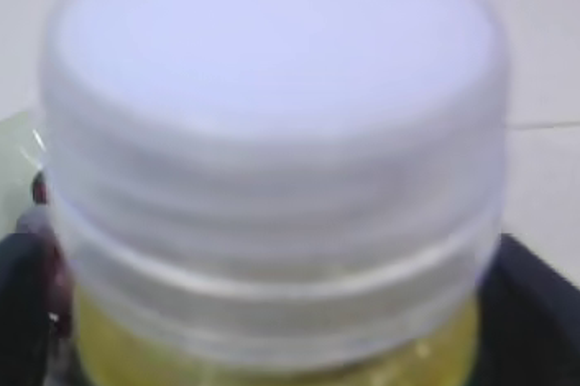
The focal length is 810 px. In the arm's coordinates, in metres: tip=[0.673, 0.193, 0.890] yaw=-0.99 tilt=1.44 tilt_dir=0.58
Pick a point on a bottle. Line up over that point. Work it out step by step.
Bottle: pixel (235, 294)
Going straight down, the gripper lands at: (253, 287)
Gap right in the image ≈ -0.003 m
Gap up in the image ≈ -0.040 m
Image right, in the arm's axes = (cos(yaw), sin(yaw)) = (cos(-0.99), sin(-0.99)) = (0.549, -0.836)
Image up, in the arm's axes = (-sin(yaw), cos(yaw)) = (0.836, 0.549)
Move = gap right × image right + gap up × image up = -0.003 × (0.549, -0.836) + (-0.040) × (0.836, 0.549) = (-0.035, -0.019) m
Goal = tip + move = (0.673, 0.193) + (-0.035, -0.019) = (0.638, 0.174) m
Distance to move = √((-0.035)² + (-0.019)²) = 0.040 m
Lined up before moving (within 0.02 m)? 0.040 ≥ 0.02, so no
